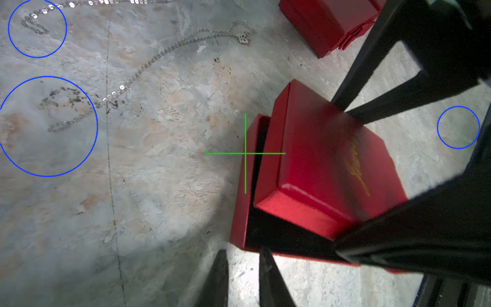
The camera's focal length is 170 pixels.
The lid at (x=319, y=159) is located 0.063 meters from the end effector's fingertips.
